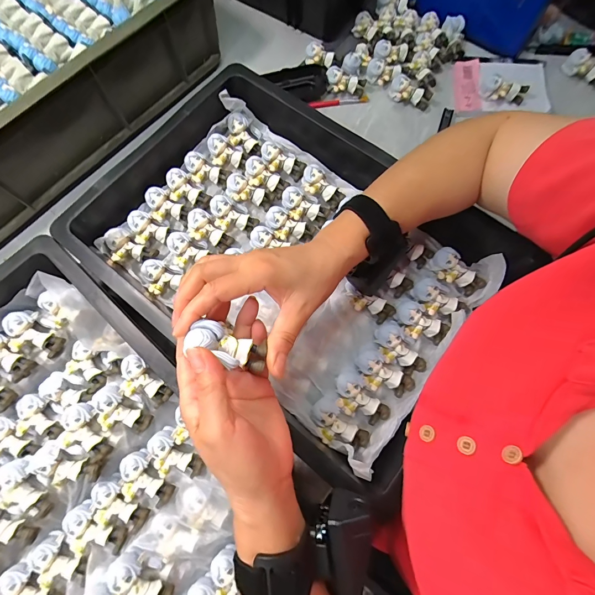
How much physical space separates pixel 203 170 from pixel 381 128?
0.249 m

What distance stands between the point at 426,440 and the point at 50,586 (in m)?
0.371

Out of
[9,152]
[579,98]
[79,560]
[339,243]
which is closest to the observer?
[339,243]

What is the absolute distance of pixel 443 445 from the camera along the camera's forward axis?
0.221 meters

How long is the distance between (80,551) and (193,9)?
64.1 centimetres

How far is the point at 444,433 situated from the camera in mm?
224

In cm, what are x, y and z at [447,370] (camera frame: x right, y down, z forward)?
(11.3, 5.5, 24.0)

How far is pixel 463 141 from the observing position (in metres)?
0.274

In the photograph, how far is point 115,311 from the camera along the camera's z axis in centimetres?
31.1

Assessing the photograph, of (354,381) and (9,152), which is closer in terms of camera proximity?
(354,381)

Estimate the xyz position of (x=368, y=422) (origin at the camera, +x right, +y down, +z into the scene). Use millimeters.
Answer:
(75, 133, 337)

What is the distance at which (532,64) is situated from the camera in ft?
1.350

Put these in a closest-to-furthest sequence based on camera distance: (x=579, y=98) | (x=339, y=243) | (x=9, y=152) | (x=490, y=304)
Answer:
(x=490, y=304)
(x=339, y=243)
(x=9, y=152)
(x=579, y=98)

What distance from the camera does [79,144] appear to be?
1.419 ft

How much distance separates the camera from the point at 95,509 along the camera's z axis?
0.315m

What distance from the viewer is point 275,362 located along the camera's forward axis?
0.233 m

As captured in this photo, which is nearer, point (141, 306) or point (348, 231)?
point (348, 231)

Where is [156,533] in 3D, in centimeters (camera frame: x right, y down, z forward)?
(-13.6, 22.7, 30.5)

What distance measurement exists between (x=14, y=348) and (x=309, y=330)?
1.028 ft

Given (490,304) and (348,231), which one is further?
(348,231)

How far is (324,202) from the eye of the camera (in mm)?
408

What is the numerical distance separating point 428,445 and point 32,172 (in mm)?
545

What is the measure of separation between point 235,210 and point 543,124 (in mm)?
310
